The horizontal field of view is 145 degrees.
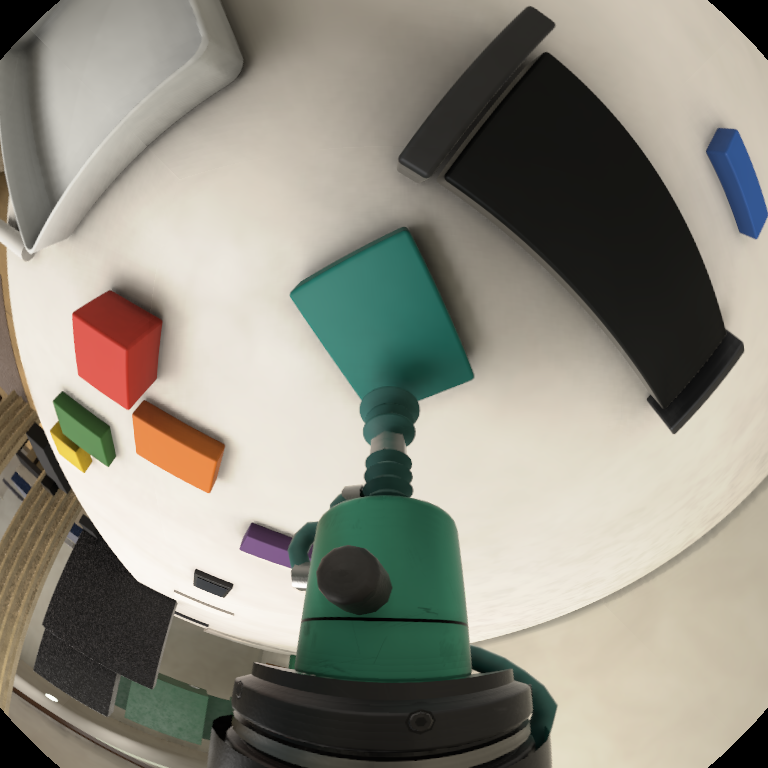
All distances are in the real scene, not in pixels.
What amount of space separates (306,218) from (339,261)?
2.7 cm

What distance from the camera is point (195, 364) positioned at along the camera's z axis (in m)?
0.158

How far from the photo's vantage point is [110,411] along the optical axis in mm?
188

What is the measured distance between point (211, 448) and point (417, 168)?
205 millimetres

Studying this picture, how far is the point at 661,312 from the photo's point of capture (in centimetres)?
10.5

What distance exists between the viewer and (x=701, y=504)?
0.979 feet

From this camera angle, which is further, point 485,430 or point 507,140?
point 485,430

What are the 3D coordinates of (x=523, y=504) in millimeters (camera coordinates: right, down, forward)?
(123, 106, 234)

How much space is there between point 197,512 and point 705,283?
18.33 inches

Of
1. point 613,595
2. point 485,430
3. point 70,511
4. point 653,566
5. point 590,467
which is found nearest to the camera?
point 485,430

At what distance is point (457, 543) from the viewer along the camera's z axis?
68 millimetres

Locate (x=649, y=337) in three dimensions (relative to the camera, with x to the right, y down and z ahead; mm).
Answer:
(139, -24, 114)

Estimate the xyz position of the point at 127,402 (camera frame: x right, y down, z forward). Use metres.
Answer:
(-0.151, 0.011, 0.133)

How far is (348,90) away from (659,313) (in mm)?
177

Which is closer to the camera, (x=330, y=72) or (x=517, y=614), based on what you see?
(x=330, y=72)

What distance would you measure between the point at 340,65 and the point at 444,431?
0.200 metres

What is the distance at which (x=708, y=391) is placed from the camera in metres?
0.116

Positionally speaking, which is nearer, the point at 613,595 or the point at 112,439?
the point at 112,439

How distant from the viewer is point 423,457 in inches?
7.73

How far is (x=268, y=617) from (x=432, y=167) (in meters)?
1.013

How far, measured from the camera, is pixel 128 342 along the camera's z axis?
11.5 cm

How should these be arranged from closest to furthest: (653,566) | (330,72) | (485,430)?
1. (330,72)
2. (485,430)
3. (653,566)

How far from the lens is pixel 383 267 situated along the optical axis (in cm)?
10.9
